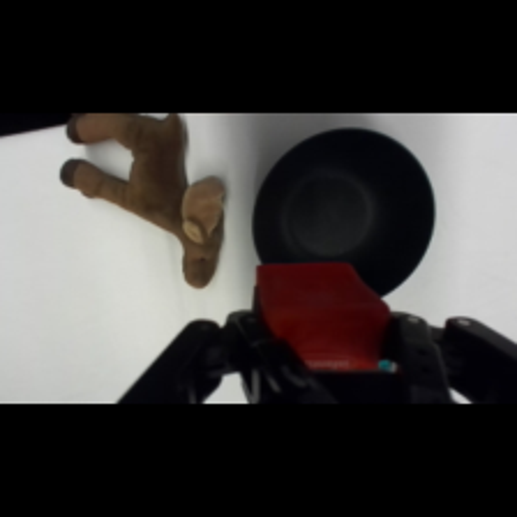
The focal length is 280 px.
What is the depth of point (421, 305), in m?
0.35
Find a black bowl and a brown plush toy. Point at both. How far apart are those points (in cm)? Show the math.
Black bowl: at (358, 197), depth ≈ 32.4 cm
Brown plush toy: at (158, 190), depth ≈ 30.1 cm
Gap in the image plane ≈ 22.5 cm
Depth gap = 32.4 − 30.1 = 2.3 cm
Total distance = √(gap in the image plane² + depth gap²) = √(22.5² + 2.3²) = 22.6 cm
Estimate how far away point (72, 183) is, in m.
0.30
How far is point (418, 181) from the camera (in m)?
0.27
